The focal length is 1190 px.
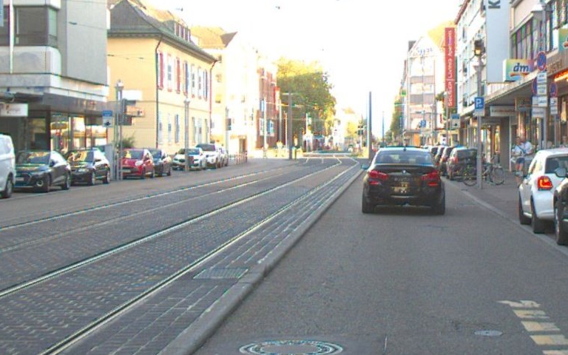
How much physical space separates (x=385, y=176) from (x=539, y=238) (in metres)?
6.31

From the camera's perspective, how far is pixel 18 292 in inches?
498

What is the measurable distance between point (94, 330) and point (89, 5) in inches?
2279

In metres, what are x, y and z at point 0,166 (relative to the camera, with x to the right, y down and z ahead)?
(-8.71, -0.36, 38.18)

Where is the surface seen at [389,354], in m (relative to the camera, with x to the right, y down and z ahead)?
(0.79, 1.26, 8.92)

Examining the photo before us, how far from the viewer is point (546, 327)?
10230 mm

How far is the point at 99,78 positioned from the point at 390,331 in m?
60.1

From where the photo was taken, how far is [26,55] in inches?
2374

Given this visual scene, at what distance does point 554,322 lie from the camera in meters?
10.4

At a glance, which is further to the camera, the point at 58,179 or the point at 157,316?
the point at 58,179

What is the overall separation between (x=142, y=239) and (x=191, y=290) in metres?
7.11

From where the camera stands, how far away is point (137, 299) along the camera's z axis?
1178cm

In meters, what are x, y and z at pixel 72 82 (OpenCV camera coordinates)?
(-10.95, -4.75, 64.06)

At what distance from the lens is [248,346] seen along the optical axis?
30.3ft

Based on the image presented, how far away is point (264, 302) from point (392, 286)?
1947mm

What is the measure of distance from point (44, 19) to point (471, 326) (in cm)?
5772

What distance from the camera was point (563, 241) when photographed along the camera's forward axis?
18451 millimetres

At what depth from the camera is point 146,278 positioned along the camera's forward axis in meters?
13.7

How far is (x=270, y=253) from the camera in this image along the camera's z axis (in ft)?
53.0
